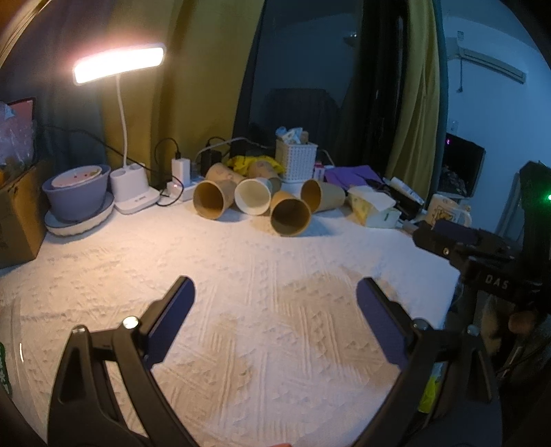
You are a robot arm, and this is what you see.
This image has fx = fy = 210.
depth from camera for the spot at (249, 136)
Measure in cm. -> 62.3 centimetres.
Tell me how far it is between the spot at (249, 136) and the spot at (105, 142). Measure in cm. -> 42.5 centimetres.
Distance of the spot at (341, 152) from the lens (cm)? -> 108.5 centimetres.
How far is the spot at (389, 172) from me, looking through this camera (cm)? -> 104.4 centimetres.
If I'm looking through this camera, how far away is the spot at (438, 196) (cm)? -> 44.7 centimetres.
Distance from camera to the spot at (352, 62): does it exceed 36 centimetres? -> Yes.
